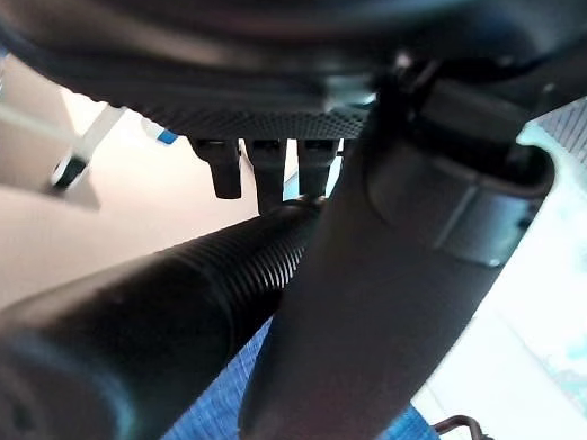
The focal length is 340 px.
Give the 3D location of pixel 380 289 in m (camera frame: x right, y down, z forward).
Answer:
(0.016, 0.013, 0.064)

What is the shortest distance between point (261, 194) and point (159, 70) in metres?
0.098

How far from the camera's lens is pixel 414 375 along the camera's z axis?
7.0cm

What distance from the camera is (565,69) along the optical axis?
0.057m

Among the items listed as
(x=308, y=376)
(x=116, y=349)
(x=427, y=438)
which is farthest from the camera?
(x=427, y=438)

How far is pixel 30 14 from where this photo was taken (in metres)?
0.049

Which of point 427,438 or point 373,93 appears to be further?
point 427,438

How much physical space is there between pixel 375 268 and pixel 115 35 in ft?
0.183

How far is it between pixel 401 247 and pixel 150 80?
0.169 feet

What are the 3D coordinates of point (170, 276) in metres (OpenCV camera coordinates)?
(-0.025, 0.012, 0.069)

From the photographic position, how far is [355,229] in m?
0.063

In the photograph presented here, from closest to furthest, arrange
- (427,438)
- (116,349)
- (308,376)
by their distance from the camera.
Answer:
(116,349) < (308,376) < (427,438)

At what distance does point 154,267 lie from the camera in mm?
72

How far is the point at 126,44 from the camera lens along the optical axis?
0.054 m

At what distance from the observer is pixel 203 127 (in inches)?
3.37

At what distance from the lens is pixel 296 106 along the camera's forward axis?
0.217 feet

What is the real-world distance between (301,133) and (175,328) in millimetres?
58

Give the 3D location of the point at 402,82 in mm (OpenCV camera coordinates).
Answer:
(18, -23, 60)

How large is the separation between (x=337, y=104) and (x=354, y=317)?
0.041m

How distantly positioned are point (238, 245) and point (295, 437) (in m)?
0.046

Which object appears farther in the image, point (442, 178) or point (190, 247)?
point (190, 247)

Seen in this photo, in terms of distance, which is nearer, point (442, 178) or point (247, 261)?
point (442, 178)

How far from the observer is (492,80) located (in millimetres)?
57
